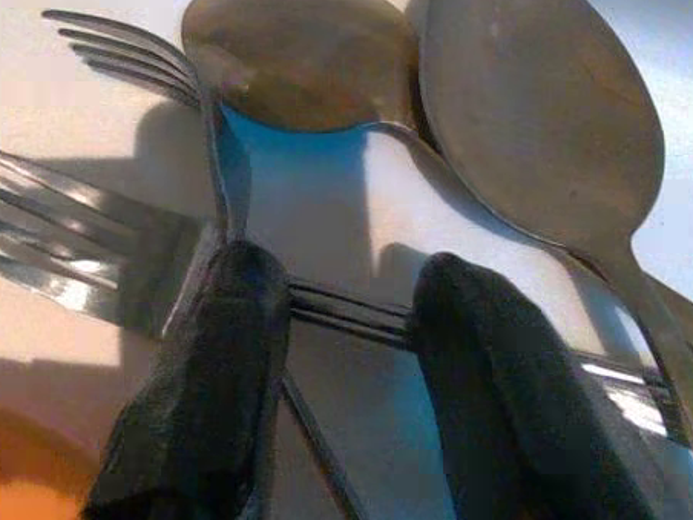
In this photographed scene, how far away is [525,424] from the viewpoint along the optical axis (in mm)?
66

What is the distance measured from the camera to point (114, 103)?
143 mm

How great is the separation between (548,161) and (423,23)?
0.131ft

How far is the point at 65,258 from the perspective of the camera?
129 millimetres

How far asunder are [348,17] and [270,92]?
2.5cm

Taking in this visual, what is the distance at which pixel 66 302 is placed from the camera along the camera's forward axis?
12.6 cm

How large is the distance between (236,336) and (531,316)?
0.04 m

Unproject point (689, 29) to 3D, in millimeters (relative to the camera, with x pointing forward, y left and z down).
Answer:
(120, -65, -44)

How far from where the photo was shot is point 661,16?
12.1 cm

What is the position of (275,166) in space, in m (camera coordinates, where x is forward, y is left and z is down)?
(0.129, 0.015, -0.020)

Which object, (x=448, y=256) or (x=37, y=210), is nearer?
(x=448, y=256)

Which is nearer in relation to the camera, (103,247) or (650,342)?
(650,342)

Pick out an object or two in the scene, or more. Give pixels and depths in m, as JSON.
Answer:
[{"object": "fork", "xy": [74, 244], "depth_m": 0.130}]

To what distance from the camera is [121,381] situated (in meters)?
0.12

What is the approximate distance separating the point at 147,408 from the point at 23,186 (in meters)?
0.10

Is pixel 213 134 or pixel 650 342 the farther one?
pixel 213 134

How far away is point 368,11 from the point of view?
136 millimetres

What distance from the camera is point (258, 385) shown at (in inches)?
2.65
